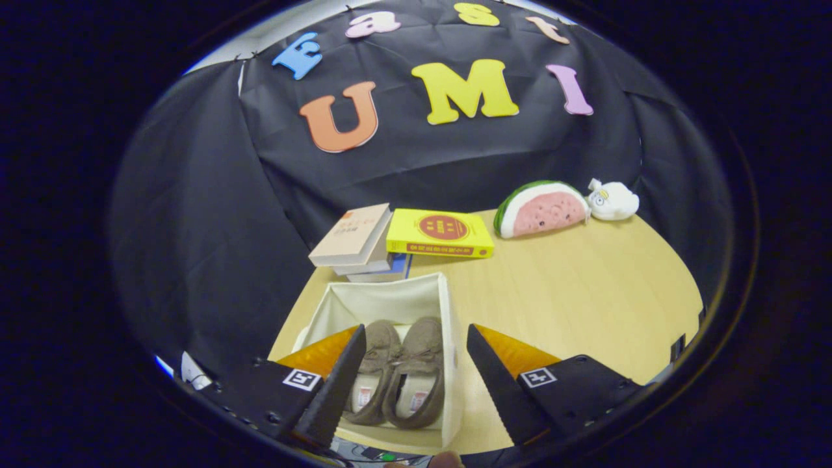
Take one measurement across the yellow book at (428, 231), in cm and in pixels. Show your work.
Real size ≈ 25.7 cm
Opposite edges: (388, 229), (490, 236)
Apparent size = √((490 − 388)² + (236 − 229)²) = 102 px
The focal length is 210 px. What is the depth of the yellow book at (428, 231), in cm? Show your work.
Depth = focal length × real size ÷ apparent size = 210 × 25.7 ÷ 102 = 52.9 cm
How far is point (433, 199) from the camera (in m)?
0.813
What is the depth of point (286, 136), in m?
0.665
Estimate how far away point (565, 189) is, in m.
0.477
